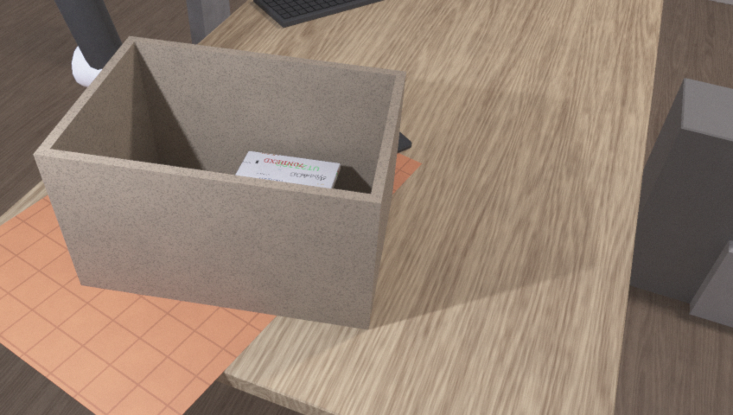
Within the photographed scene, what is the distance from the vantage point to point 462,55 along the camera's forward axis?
1.35 meters

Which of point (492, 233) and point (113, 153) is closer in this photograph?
point (113, 153)

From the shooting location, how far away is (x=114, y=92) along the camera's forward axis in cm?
87.1

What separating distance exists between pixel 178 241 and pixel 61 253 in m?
0.23

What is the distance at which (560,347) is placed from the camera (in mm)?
852

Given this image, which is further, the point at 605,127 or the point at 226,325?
the point at 605,127

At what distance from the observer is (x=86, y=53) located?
92.5cm

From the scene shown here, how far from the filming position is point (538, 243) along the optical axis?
38.74 inches

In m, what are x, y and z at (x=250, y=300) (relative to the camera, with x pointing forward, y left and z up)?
(0.849, 0.146, -0.117)

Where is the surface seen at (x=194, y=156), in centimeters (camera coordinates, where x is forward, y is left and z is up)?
(103.2, 26.3, 7.9)

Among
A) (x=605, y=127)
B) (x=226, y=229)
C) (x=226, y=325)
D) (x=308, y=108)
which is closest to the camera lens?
(x=226, y=229)

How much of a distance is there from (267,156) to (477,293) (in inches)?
14.04

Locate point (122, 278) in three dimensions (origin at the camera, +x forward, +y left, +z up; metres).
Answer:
(0.857, 0.311, -0.091)

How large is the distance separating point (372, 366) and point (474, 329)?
145 millimetres

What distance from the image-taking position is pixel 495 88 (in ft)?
4.18

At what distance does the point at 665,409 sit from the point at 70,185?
1.67 m

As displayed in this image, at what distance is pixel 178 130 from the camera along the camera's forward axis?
100.3 centimetres

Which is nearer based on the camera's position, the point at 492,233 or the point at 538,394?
the point at 538,394

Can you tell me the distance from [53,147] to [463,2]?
1044 mm

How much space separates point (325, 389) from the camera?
790 millimetres

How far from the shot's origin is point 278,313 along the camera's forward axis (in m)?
0.86

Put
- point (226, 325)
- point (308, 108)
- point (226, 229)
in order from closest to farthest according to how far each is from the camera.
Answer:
point (226, 229)
point (226, 325)
point (308, 108)

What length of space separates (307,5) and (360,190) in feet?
1.92
